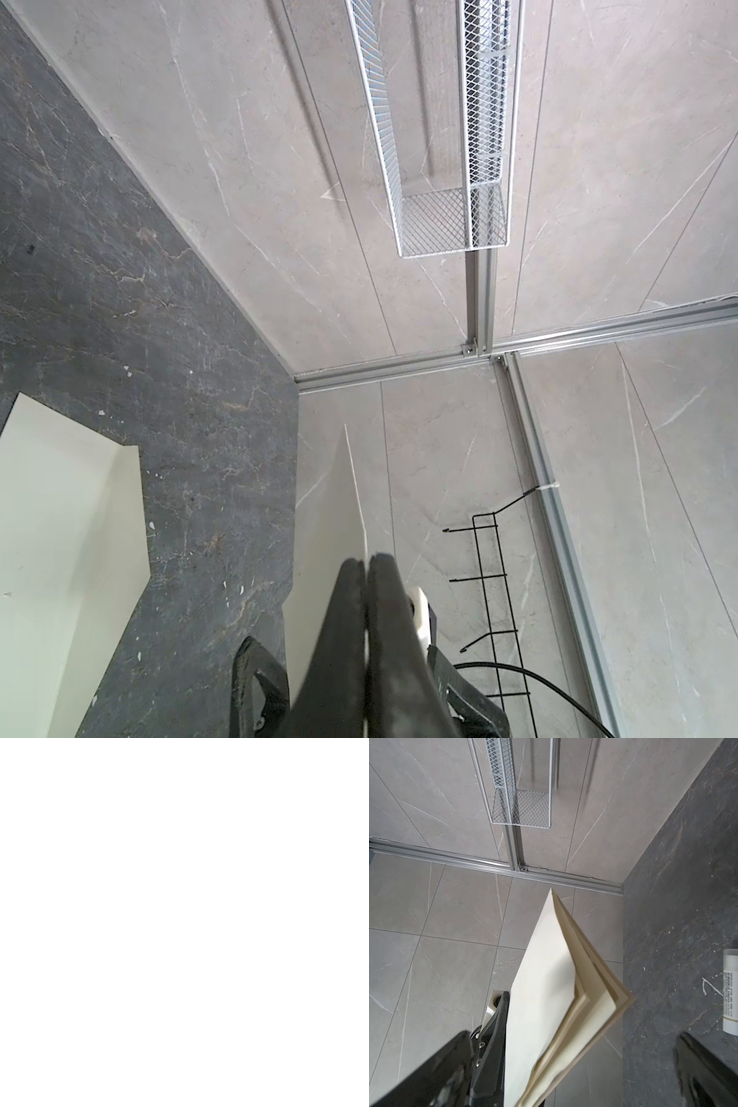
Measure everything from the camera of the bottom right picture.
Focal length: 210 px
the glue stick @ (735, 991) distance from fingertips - 10 inches
